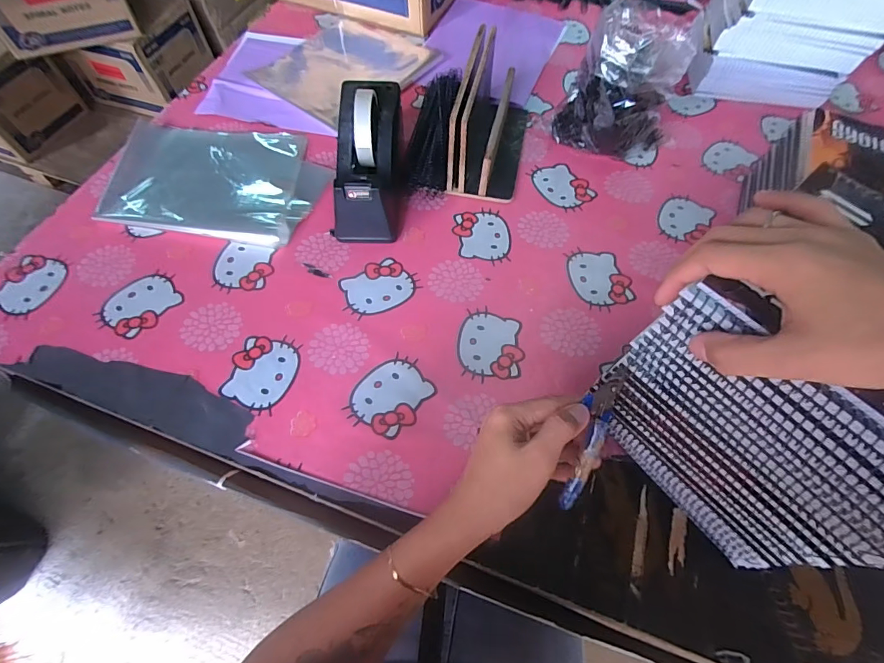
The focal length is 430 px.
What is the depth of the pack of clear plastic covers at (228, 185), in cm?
58.8
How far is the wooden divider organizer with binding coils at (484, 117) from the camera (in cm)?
57.8
